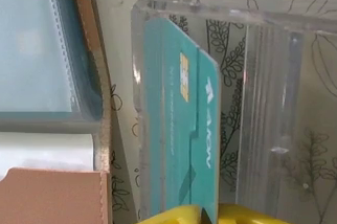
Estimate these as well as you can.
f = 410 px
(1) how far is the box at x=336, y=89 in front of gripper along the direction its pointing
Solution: Roughly 1.3 in
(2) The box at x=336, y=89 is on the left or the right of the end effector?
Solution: Right
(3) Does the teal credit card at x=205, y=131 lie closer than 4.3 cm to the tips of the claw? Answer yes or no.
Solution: Yes
